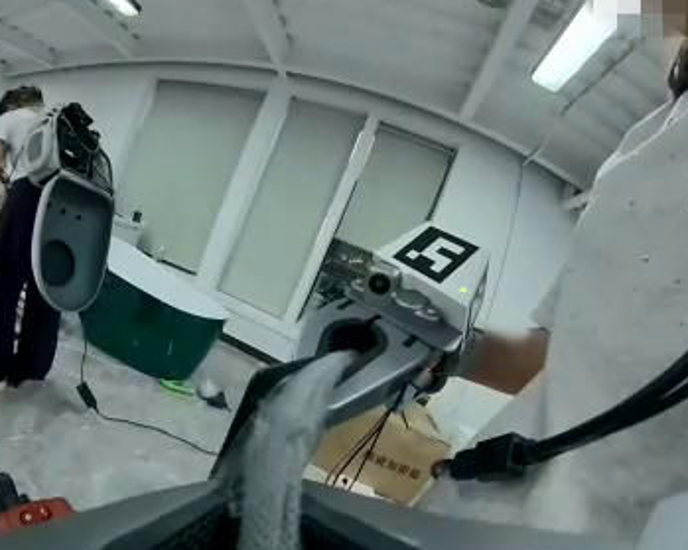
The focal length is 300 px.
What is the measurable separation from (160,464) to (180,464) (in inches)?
3.62

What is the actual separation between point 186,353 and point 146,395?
0.35 metres

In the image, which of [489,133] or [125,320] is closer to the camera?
[125,320]

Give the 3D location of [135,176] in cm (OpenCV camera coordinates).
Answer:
(-241.5, -133.1, 302.8)

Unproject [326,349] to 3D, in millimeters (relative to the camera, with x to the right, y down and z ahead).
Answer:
(-12, 54, 214)

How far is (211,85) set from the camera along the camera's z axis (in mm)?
3074

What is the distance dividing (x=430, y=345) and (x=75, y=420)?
145.4 centimetres

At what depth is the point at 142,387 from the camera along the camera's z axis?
1.34 metres

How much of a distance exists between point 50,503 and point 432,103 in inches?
138.01

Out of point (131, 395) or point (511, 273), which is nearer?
point (131, 395)

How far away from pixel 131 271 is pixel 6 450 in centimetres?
131.2

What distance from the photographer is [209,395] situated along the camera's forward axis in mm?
1622

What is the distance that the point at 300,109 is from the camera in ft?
10.00

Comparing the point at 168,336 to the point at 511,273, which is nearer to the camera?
the point at 168,336

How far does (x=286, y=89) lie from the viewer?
2.99m

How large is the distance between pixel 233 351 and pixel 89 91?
4.17m

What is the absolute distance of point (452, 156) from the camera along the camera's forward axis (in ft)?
9.99

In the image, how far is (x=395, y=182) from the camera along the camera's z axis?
305.2cm

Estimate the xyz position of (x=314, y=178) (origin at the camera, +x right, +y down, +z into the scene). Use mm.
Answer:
(-266, -970, 3013)

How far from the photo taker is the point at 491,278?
9.179 feet

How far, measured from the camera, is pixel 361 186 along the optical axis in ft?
10.01

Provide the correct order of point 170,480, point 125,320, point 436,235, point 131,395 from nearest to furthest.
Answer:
point 436,235 < point 170,480 < point 131,395 < point 125,320

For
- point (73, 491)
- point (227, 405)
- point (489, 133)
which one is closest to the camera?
point (73, 491)
